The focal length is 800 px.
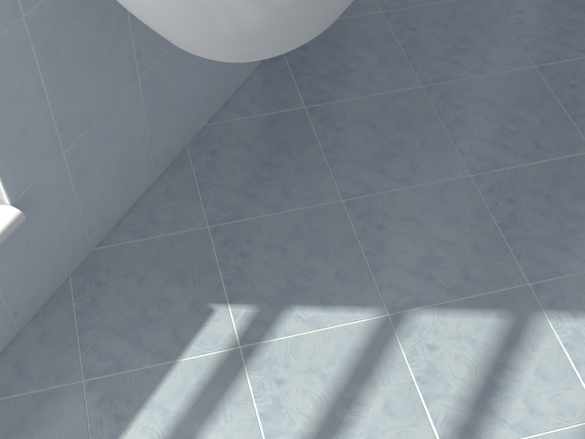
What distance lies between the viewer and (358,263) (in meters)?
1.85

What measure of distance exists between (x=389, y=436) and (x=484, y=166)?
0.78m

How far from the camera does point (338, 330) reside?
1.73 meters

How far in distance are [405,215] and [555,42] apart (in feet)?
2.64

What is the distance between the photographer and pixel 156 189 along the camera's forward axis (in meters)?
1.97

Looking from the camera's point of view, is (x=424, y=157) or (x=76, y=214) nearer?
(x=76, y=214)

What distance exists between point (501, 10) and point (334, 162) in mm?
804

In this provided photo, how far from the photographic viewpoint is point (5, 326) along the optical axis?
165 cm

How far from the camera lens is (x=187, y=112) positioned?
6.51 ft

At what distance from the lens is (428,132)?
211 centimetres

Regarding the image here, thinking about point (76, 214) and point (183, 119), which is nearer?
point (76, 214)

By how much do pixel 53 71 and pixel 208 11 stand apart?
1.52 ft

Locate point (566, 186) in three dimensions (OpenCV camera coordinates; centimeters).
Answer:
(67, -8, 201)

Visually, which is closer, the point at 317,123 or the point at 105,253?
the point at 105,253

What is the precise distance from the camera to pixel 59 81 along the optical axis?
1.48 meters

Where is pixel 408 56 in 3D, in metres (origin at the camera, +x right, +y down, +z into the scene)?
(0.33, -0.46, 2.29)

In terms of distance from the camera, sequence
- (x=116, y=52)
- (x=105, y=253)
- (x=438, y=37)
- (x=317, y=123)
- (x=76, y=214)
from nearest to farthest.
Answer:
(x=116, y=52), (x=76, y=214), (x=105, y=253), (x=317, y=123), (x=438, y=37)

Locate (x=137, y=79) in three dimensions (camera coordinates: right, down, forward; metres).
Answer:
(-0.33, -0.30, 1.71)

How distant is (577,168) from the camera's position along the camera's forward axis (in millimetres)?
2044

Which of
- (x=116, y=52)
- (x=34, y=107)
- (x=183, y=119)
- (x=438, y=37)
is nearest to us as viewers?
(x=34, y=107)

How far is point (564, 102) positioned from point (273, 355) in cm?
109

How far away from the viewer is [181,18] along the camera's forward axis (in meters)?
1.15

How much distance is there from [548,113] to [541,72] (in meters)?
0.16
